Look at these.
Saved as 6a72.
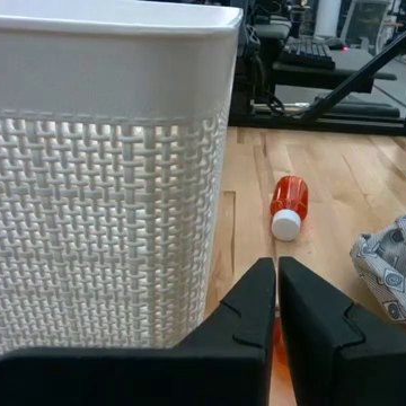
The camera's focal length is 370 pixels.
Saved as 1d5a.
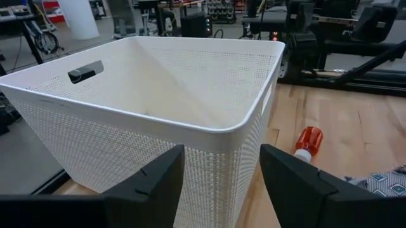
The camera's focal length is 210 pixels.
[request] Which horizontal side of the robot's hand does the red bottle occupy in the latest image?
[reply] Right.
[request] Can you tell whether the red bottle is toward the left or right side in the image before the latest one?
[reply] Right.
